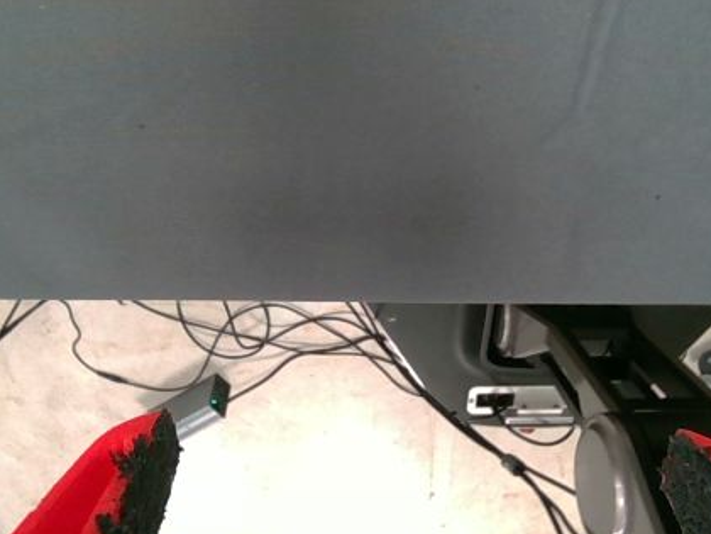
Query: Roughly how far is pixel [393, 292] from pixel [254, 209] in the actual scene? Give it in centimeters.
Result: It's about 5.6 centimetres.
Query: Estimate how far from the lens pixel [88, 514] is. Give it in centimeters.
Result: That's 7.4 centimetres.
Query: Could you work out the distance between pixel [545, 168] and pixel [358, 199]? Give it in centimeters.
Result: ~5.9 centimetres
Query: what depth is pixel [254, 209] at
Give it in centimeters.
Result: 20.9 centimetres.
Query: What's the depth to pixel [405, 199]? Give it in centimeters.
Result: Looks like 20.8 centimetres.
